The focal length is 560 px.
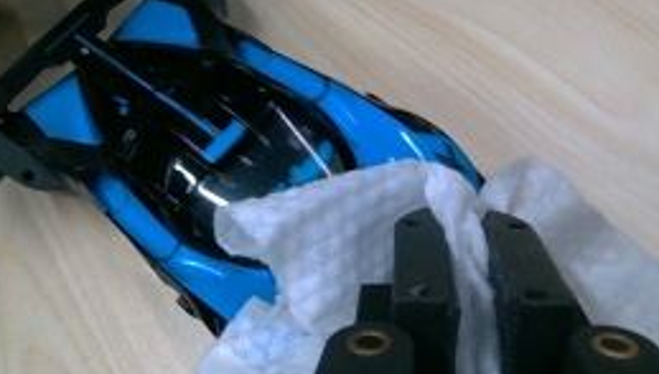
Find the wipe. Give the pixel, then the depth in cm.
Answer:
(337,240), 9.7 cm

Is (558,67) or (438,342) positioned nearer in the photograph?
(438,342)

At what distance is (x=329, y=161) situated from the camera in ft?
0.437

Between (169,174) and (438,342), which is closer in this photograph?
(438,342)

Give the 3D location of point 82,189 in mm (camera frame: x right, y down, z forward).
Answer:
(-63, 1, 153)

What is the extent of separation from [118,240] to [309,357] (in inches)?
3.93

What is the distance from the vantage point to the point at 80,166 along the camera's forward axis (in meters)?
0.152

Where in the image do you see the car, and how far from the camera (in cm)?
(209,136), 14.1 cm

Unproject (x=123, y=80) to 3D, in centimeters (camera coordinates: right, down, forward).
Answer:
(-5.6, -2.9, 16.2)

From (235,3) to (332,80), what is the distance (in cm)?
8.9

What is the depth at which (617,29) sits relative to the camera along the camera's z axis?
151 mm

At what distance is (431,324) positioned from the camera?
0.071 metres

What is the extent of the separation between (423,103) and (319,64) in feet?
0.134

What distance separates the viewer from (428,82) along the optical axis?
0.164 meters

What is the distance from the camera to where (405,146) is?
4.55 inches

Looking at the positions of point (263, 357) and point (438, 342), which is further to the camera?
point (263, 357)

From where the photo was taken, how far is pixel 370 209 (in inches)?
3.92

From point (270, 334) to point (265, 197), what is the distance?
3.3 cm

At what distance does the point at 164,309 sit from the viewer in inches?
6.07
